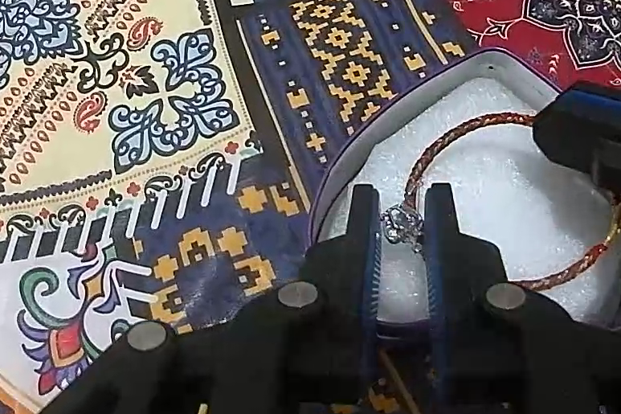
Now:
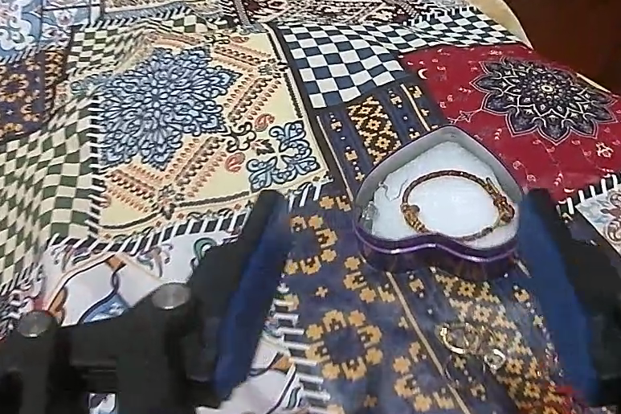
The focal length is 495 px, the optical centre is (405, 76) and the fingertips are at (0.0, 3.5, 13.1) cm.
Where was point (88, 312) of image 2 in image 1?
out of view
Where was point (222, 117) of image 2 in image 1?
[77, 26]
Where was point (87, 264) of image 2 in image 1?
out of view
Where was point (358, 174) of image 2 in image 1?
[312, 136]
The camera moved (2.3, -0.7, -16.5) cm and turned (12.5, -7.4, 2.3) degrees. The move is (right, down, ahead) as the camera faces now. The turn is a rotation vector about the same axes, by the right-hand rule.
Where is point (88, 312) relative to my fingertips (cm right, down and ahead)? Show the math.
Same point in image 1: out of view, so can't triangulate
Estimated depth ≈ 20.8 cm
Right of the camera ≈ -17.5 cm
Down from the camera ≈ 13.0 cm
Offset = (right, down, depth) − fingertips = (-17.5, 13.0, 20.8) − (0.0, 3.5, 13.1) = (-17.5, 9.5, 7.7) cm
Between the fingers? no
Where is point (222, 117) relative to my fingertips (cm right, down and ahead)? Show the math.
Same point in image 1: (77, 26)
Lens distortion: too large to triangulate
Estimated depth ≈ 36.1 cm
Right of the camera ≈ -14.1 cm
Down from the camera ≈ 3.2 cm
Offset = (right, down, depth) − fingertips = (-14.1, 3.2, 36.1) − (0.0, 3.5, 13.1) = (-14.1, -0.3, 23.0) cm
Between the fingers? no
